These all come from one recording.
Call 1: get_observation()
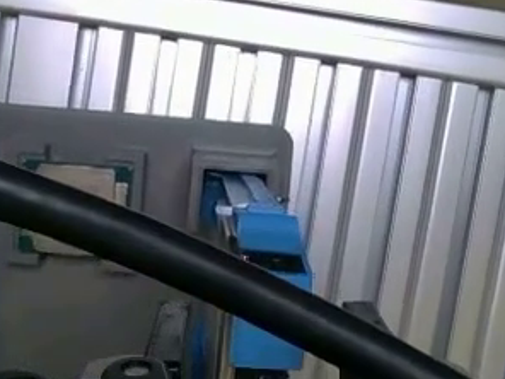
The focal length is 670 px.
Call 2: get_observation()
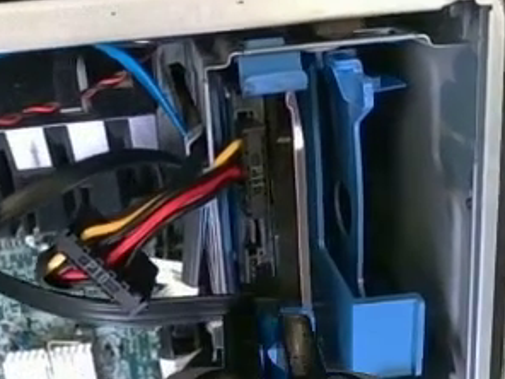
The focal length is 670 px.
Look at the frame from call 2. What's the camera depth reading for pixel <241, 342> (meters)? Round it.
It's 0.13 m away.

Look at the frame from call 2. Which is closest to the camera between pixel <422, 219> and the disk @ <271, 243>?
The disk @ <271, 243>, it seems.

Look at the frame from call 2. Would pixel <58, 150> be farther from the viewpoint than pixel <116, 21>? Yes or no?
Yes

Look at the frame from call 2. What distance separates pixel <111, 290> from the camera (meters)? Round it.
Approximately 0.15 m.

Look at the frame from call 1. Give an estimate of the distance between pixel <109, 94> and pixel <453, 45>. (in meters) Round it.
Looks like 0.17 m.

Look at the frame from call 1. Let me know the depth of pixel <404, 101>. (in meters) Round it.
Around 0.34 m.

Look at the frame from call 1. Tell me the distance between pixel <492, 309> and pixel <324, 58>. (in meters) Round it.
Around 0.15 m, point to point.

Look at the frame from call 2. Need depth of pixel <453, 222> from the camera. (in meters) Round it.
Its depth is about 0.21 m.

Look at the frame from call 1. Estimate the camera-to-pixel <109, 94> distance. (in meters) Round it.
0.33 m or so.

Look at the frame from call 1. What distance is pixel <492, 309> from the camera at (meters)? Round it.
Roughly 0.35 m from the viewpoint.

